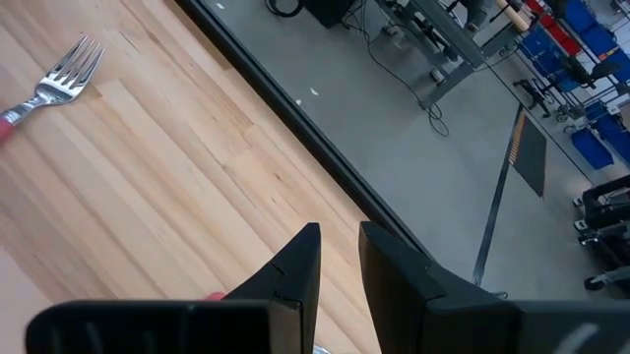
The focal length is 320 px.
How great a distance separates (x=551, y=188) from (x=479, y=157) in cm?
123.5

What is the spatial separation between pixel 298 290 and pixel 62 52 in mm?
346

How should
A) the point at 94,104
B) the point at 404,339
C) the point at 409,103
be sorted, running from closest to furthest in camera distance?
the point at 404,339 < the point at 94,104 < the point at 409,103

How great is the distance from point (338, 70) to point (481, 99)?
2.064 meters

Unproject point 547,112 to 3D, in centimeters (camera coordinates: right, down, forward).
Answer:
(324.3, -91.6, 435.5)

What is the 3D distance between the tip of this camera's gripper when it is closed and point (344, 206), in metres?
0.276

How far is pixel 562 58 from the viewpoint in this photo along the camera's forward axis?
4054 mm

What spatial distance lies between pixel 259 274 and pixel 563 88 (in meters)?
5.445

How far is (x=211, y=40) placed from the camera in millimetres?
397

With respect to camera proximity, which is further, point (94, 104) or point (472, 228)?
point (472, 228)

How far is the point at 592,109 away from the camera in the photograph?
4130 mm

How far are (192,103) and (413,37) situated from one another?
9.106 ft

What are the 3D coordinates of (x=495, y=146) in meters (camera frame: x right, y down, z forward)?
(1.751, -0.315, 3.035)

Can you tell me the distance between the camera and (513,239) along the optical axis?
2.370m

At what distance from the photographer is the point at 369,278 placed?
9.6cm

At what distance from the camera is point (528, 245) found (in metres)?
2.441

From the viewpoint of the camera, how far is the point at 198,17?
15.48 inches

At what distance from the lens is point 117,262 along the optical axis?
0.233m

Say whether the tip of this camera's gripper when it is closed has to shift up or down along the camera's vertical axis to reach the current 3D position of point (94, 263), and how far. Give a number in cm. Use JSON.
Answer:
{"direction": "down", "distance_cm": 4.2}

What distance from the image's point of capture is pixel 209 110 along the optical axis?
345 millimetres

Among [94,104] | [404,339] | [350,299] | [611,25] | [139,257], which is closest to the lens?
[404,339]

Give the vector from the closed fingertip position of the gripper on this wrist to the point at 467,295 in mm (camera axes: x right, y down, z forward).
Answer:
(18, 3, -50)

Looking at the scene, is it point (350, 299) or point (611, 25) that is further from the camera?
point (611, 25)

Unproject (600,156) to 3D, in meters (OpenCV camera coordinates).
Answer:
(3.795, -0.291, 4.157)

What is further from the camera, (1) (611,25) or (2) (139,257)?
(1) (611,25)

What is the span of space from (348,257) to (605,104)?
17.392 feet

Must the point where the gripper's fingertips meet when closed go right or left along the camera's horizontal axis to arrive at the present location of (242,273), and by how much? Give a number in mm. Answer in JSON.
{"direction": "left", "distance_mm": 72}
